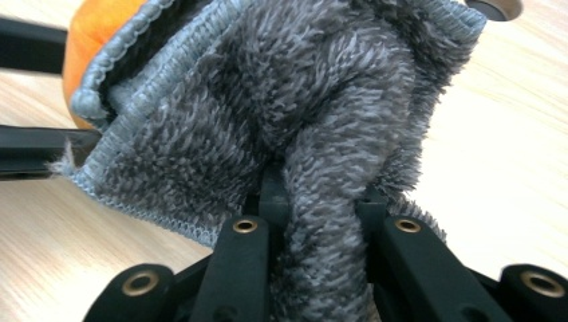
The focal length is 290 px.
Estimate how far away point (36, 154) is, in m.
0.112
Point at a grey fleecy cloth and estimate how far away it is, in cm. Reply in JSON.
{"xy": [300, 82], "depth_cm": 7.7}
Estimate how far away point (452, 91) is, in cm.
21.4
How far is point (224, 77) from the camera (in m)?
0.080
